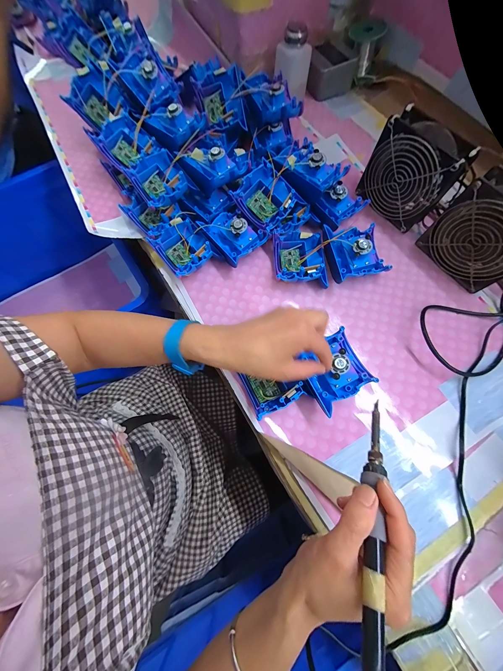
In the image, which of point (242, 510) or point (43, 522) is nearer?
point (43, 522)

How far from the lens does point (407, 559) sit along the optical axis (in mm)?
170

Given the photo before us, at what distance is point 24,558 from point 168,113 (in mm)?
546

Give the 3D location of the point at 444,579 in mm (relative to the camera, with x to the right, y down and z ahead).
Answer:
(213, 269, 259)

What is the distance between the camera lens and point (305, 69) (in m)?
0.450

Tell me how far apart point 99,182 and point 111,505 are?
512 millimetres

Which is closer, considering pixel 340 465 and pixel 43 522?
pixel 43 522

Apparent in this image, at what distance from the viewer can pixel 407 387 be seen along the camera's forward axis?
325 millimetres

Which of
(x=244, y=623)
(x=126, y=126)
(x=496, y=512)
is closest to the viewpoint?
(x=244, y=623)

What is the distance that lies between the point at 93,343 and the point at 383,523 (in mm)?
325

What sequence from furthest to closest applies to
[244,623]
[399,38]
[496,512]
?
1. [399,38]
2. [496,512]
3. [244,623]

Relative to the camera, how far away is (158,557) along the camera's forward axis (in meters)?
0.351

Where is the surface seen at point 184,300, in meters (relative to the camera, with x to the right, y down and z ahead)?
(-0.107, -0.055, 0.372)

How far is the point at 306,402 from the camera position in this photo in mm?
320

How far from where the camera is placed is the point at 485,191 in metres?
0.287

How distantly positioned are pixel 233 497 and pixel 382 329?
0.421m

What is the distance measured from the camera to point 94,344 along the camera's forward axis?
26.7 cm

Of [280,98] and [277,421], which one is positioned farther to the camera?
[280,98]

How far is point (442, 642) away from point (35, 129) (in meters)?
1.266

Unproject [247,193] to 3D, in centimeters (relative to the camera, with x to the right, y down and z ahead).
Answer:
(-0.6, -21.9, 36.4)

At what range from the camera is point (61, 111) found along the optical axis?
0.476m

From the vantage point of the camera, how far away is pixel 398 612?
16.6cm
